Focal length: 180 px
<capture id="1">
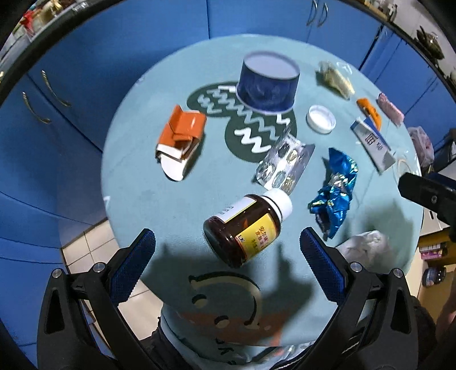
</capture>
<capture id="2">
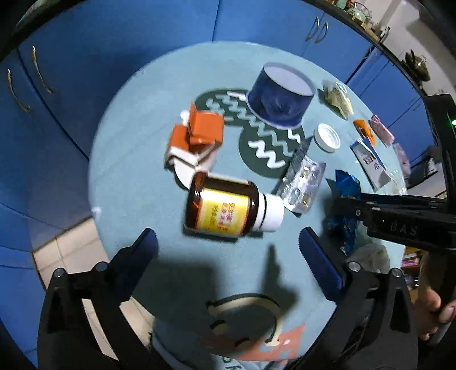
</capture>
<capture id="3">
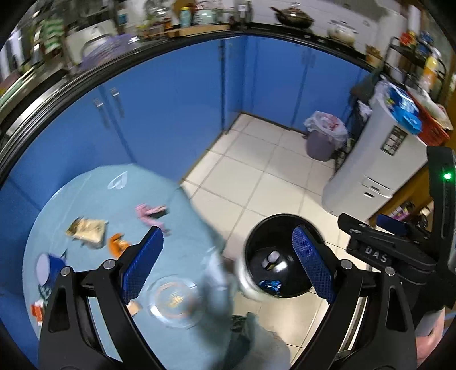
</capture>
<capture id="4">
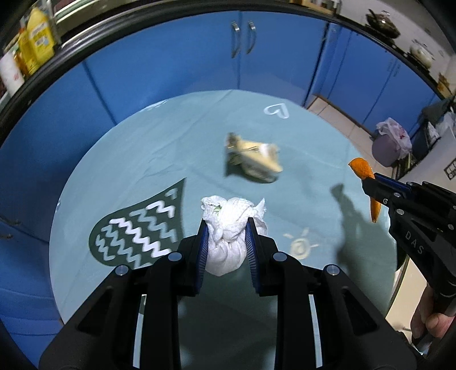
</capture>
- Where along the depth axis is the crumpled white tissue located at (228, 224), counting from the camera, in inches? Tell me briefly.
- Its depth is about 4.4 inches.
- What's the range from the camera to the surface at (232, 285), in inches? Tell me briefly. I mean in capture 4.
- About 6.2 inches from the camera.
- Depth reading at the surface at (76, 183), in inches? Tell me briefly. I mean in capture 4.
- Looks like 8.8 inches.
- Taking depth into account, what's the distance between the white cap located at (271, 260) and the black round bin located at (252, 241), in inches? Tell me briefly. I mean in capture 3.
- Somewhere around 7.4 inches.
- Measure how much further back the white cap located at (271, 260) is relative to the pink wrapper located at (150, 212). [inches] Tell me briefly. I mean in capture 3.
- My estimate is 11.4 inches.
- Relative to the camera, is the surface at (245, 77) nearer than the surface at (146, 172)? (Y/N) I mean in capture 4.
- N
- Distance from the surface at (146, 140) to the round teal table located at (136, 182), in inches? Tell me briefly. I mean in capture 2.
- They're about 1.9 inches apart.
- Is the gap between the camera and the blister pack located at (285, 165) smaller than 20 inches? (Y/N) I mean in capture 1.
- Y
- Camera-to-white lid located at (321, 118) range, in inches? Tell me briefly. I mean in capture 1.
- Depth: 7.9 inches.
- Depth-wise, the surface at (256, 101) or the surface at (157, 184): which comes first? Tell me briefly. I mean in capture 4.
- The nearer one is the surface at (157, 184).
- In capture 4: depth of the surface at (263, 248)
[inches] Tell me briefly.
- It's roughly 3.4 inches from the lens.
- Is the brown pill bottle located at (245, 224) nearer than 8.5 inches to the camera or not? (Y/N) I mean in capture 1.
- Y
